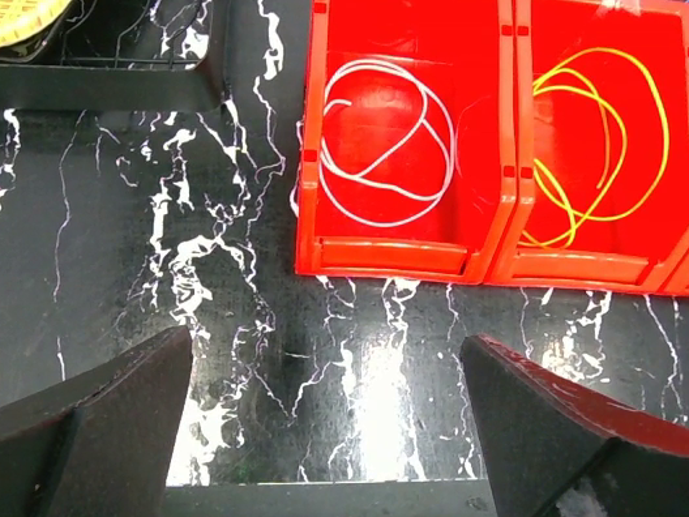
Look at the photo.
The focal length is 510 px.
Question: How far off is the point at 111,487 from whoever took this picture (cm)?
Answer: Around 9.1 centimeters

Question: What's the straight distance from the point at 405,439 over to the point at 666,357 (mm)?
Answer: Around 201 millimeters

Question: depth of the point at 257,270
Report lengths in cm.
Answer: Around 33.8 centimeters

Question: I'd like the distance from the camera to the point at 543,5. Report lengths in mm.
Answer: Around 317 millimeters

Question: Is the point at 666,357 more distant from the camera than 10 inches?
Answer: Yes

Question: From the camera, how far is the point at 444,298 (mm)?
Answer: Around 352 millimeters

